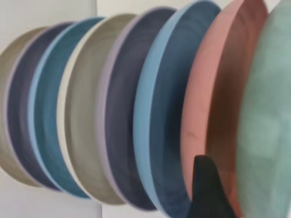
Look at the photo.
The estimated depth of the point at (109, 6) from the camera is 43.9 centimetres.
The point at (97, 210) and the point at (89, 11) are 33.4 centimetres apart.
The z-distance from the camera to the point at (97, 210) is 47.1 centimetres.
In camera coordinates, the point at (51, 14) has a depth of 50.3 centimetres.
